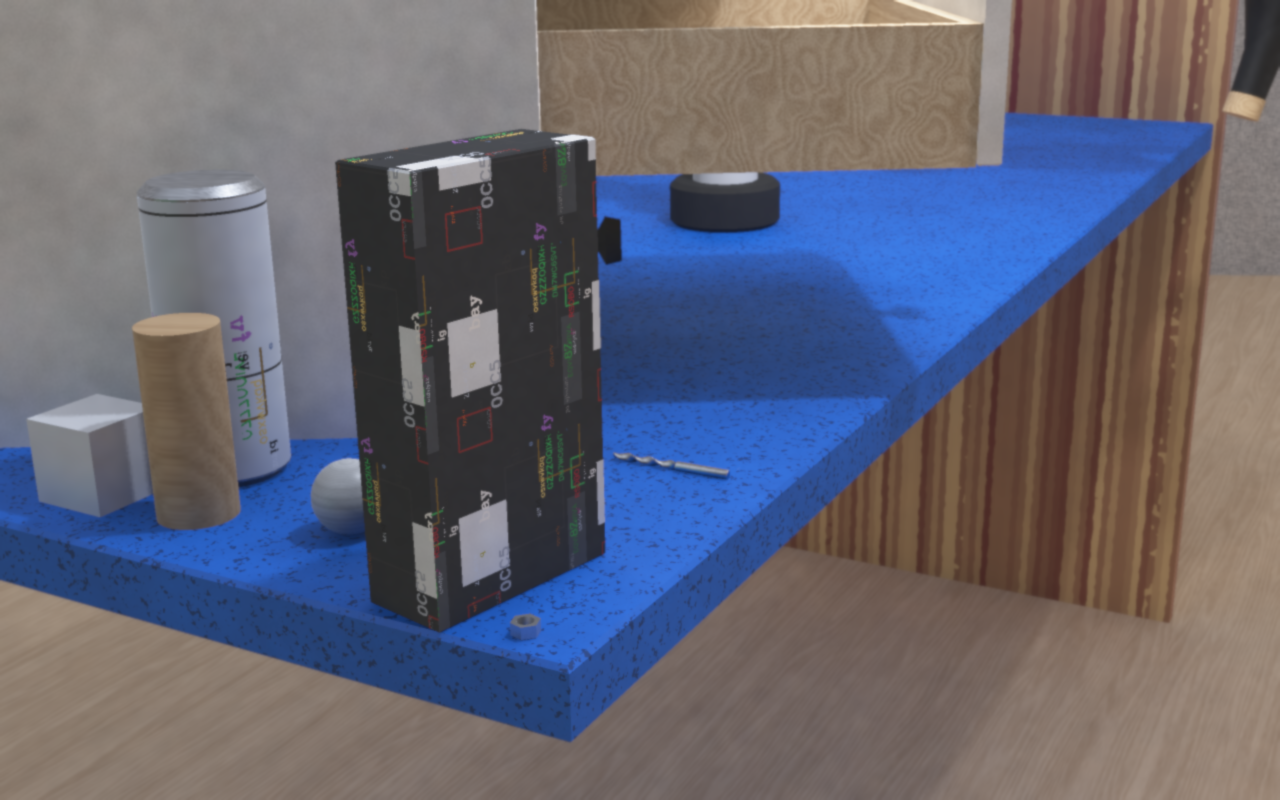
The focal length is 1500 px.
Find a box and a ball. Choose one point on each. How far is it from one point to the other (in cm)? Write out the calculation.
Box: at (475, 367), depth ≈ 51.5 cm
Ball: at (339, 497), depth ≈ 59.5 cm
Difference across the image ≈ 8.0 cm
Depth difference = 59.5 - 51.5 = 8.0 cm
Distance = sqrt(difference across the image^2 + depth difference^2) = sqrt(8.0^2 + 8.0^2) = 11.3 cm
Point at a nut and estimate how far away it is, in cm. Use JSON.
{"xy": [525, 626], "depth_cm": 52.1}
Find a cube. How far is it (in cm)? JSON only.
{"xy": [91, 455], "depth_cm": 62.5}
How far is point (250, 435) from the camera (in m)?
0.655
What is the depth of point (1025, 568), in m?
1.897
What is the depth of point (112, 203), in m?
0.682
